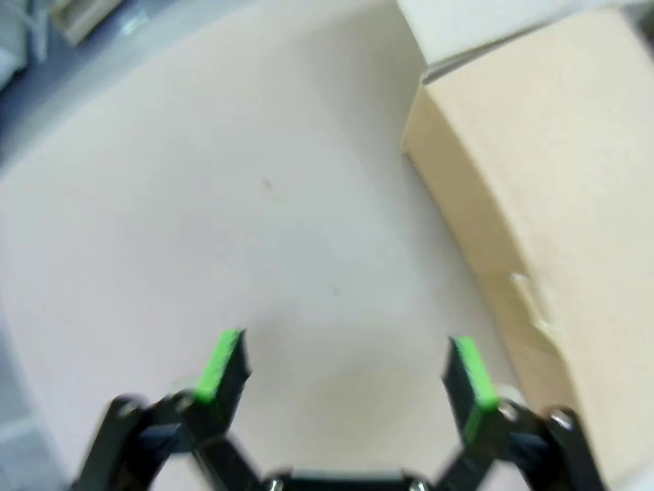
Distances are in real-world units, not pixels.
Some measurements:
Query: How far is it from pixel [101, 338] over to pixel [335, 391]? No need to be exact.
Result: 20 cm
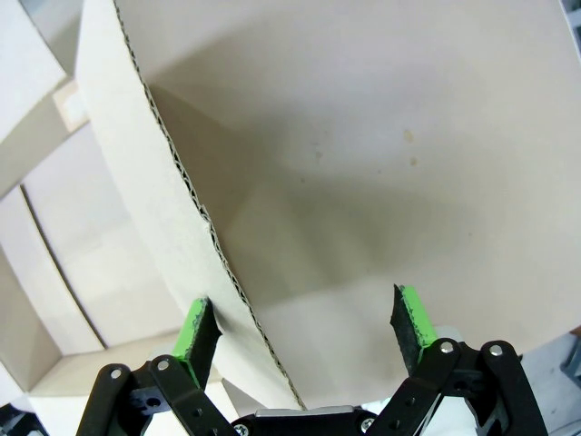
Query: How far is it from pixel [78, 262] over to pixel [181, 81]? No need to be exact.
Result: 24 cm
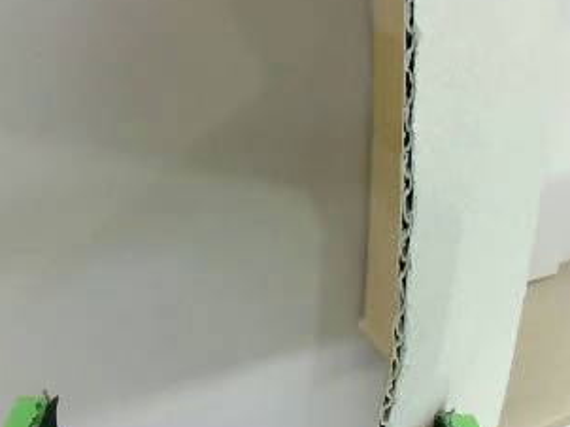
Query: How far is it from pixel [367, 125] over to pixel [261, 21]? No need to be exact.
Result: 7 cm
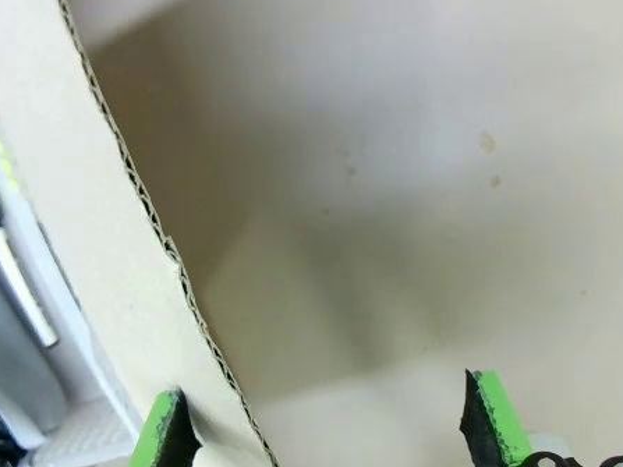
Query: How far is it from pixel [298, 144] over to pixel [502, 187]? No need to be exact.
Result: 12 cm
